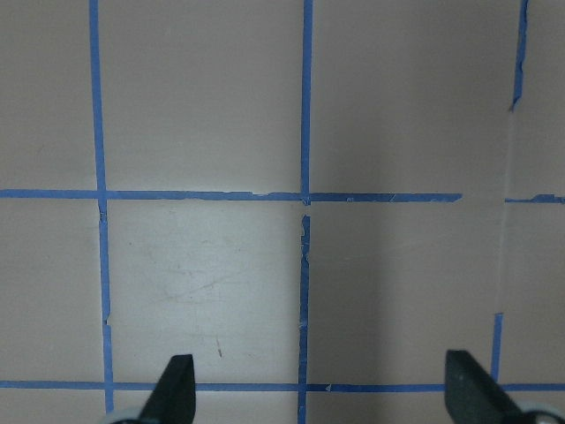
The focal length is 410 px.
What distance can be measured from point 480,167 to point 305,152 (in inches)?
8.21

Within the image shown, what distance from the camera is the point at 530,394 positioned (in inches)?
20.41

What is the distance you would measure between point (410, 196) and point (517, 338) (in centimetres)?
22.7

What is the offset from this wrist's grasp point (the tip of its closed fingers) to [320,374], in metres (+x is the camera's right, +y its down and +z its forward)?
(0.031, 0.143, 0.351)

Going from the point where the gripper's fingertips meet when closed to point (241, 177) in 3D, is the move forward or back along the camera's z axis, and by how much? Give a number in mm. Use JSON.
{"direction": "forward", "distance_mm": 321}

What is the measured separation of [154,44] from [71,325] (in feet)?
1.15

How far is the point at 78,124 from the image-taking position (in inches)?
18.58

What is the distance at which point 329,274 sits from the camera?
497 millimetres

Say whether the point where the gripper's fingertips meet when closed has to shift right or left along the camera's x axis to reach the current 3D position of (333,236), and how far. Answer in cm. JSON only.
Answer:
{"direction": "right", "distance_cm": 4.6}

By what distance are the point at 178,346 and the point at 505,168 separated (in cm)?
44.9

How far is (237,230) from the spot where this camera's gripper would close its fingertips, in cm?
33.8

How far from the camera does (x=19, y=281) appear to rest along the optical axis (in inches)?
19.42

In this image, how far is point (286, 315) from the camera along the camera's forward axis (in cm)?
50.2

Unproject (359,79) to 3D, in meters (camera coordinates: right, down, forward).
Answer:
(0.086, -0.154, 0.470)

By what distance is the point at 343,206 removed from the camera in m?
0.49

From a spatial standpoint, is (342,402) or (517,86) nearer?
(517,86)

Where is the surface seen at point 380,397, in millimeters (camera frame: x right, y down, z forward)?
(121, 231, 516)

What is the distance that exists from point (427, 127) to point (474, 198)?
102 mm

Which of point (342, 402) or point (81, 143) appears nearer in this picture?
point (81, 143)

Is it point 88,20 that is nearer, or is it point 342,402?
point 88,20

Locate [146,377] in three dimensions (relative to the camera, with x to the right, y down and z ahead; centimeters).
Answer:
(-17.2, 20.4, 51.0)

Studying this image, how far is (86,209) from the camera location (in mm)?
484

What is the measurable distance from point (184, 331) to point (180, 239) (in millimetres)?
115

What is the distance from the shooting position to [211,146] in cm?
47.7

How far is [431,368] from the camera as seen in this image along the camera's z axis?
0.51 meters
